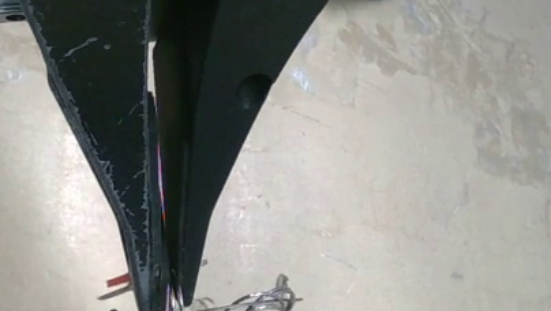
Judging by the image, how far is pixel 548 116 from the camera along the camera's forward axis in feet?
1.88

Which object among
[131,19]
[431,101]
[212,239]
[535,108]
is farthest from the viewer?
[535,108]

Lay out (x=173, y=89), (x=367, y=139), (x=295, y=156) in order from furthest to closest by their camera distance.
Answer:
(x=367, y=139) > (x=295, y=156) > (x=173, y=89)

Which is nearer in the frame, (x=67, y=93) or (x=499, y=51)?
(x=67, y=93)

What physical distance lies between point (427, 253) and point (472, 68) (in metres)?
0.18

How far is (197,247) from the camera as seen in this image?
0.15 m

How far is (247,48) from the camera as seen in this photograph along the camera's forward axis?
109 millimetres

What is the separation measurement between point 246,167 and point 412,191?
0.14 meters

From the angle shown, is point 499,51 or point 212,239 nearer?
point 212,239

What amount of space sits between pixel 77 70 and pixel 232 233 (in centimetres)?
31.4

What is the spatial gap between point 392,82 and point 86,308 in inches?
12.11

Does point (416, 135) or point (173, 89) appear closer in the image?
point (173, 89)

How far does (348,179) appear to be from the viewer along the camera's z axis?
463mm

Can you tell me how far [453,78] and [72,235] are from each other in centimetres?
35.2

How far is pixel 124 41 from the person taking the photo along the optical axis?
10.0 cm

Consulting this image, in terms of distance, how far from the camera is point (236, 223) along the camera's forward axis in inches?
16.29

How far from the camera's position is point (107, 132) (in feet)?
0.39

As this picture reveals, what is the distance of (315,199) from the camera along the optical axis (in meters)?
0.45

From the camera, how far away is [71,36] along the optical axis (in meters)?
0.10

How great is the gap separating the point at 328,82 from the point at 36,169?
238 millimetres

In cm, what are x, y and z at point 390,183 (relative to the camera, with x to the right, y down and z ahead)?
(8.7, 2.2, 47.9)

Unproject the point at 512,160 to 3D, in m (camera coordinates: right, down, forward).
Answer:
(0.196, 0.005, 0.539)

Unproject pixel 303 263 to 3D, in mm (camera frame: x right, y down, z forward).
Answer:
(18, 77, 424)
